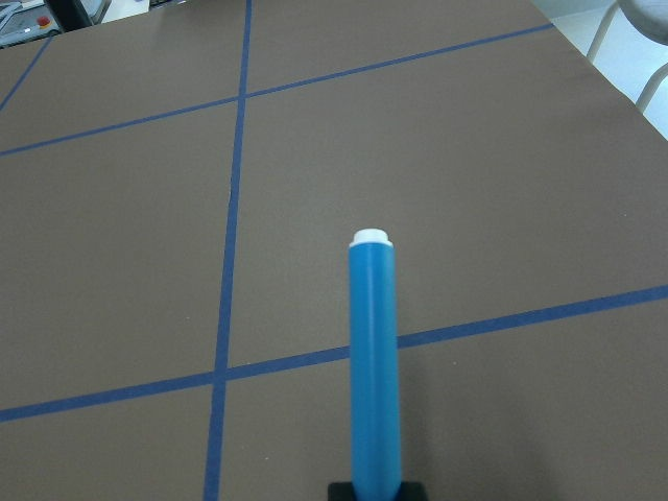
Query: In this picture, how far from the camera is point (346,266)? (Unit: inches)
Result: The depth is 16.0 in.
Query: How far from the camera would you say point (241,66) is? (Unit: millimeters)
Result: 684 mm, roughly.
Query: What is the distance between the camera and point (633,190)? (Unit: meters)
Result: Depth: 0.398 m.
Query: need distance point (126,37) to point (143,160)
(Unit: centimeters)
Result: Roughly 40.4 cm in a straight line.
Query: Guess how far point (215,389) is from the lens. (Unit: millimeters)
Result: 353 mm, roughly.
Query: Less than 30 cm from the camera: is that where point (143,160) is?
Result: no
